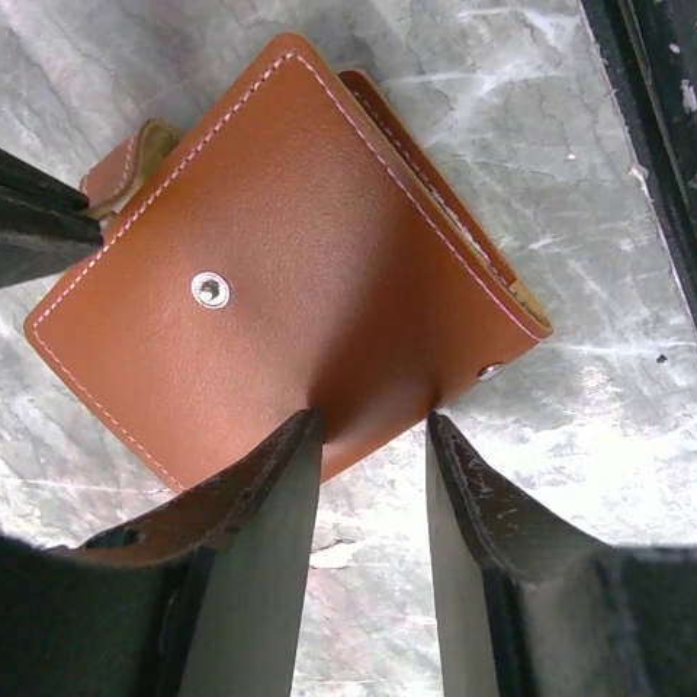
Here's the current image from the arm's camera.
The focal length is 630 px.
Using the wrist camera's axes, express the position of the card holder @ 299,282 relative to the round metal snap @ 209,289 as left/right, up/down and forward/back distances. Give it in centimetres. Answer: right by 2.0 / up by 0.1 / back by 0.3
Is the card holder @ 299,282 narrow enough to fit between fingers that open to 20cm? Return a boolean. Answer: True
